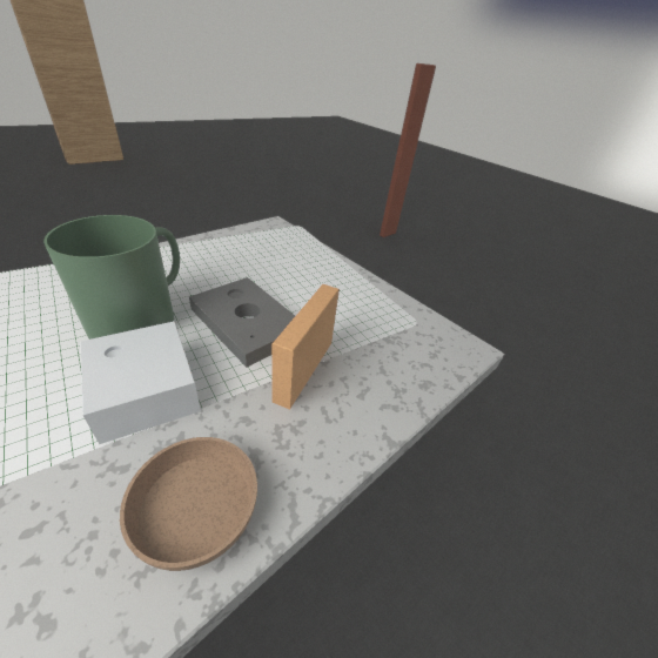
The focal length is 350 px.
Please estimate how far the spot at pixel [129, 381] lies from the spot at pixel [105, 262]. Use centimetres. 12
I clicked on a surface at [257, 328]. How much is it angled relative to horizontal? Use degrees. 0
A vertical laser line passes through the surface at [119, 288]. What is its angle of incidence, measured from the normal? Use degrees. 90
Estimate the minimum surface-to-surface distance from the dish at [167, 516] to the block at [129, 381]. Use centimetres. 4
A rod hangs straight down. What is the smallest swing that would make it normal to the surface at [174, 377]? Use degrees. 0
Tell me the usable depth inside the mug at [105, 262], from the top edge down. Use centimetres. 11
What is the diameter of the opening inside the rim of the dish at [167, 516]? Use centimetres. 9
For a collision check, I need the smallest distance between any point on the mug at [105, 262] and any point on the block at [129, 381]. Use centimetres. 2
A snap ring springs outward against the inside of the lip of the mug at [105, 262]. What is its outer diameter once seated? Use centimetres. 10
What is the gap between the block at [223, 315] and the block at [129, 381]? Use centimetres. 4
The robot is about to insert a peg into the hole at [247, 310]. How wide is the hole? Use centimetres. 3
